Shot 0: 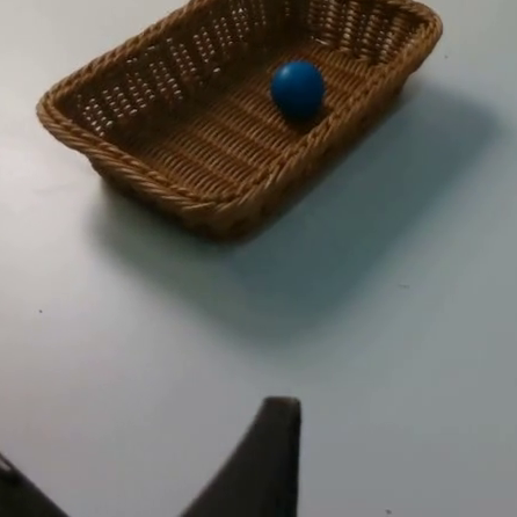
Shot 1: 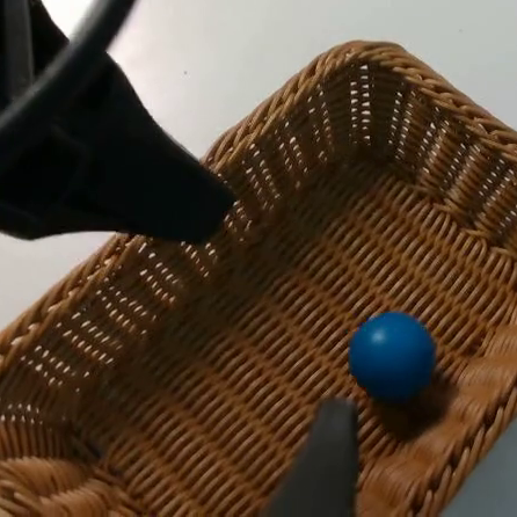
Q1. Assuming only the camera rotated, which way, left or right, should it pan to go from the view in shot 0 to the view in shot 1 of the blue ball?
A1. left

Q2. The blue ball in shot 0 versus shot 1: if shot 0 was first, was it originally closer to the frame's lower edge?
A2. no

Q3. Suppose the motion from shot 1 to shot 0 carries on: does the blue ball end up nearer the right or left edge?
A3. left

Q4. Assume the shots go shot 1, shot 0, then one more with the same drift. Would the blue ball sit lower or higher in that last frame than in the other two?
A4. higher

